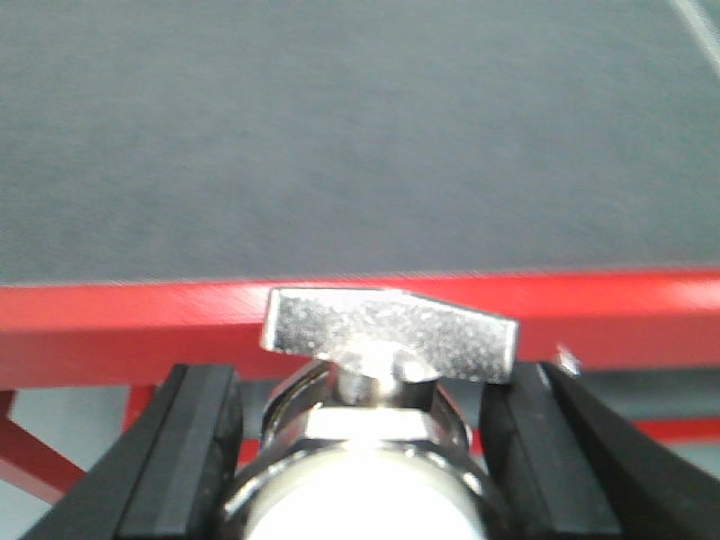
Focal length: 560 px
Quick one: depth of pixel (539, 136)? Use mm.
Depth: 496 mm.
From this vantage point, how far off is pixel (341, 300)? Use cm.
Approximately 10.2 cm.
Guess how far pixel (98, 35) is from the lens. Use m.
0.579 m, roughly.
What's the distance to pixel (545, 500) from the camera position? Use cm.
That's 7.5 cm.
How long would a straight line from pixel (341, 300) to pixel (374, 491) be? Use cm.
About 3.6 cm, straight-line.
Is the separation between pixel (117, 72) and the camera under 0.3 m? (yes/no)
No.
